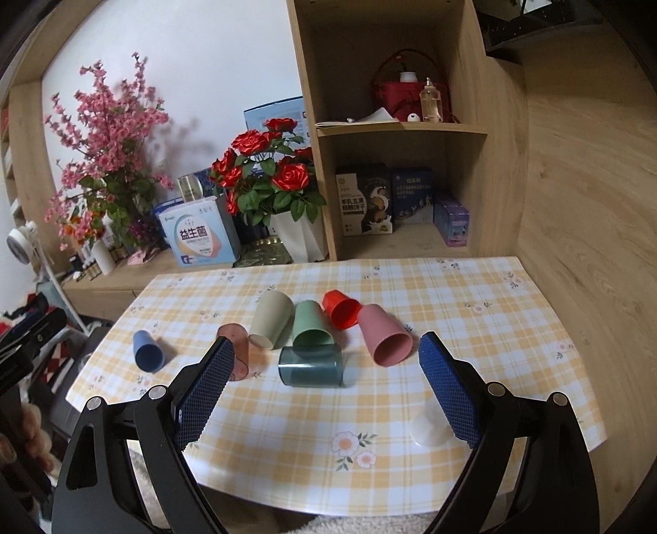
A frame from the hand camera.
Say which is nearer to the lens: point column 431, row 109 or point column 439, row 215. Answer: point column 431, row 109
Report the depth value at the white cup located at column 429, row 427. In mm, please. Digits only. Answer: 290
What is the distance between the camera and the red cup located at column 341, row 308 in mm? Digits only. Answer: 486
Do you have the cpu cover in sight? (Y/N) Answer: N
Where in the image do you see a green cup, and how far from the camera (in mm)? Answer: column 311, row 325, 416 mm
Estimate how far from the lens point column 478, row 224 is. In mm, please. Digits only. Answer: 606
